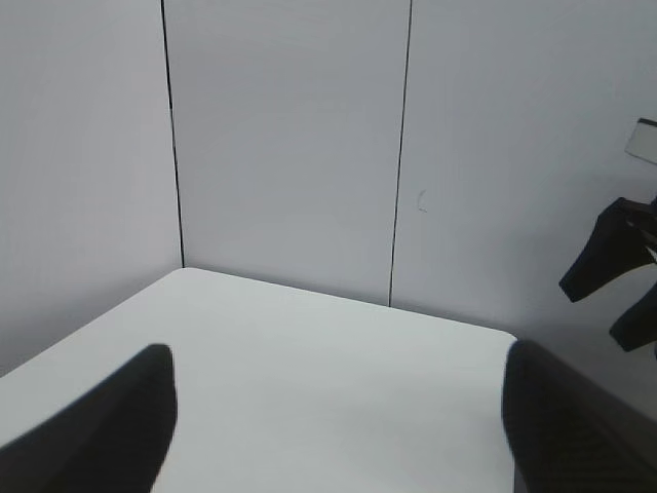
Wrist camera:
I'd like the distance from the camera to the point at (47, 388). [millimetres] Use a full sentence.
In camera coordinates, the point at (47, 388) has a depth of 573 millimetres.
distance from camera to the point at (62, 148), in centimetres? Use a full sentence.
In camera coordinates, the point at (62, 148) has a depth of 63.4 centimetres.
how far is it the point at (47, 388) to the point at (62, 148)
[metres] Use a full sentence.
A straight line from the point at (47, 388) to the point at (62, 148) would be 0.287 metres long.
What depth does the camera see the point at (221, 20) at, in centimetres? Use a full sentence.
The z-distance from the camera to the point at (221, 20) is 70.4 centimetres.
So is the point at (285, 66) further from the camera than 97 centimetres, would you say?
no
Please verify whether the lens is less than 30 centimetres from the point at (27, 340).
no
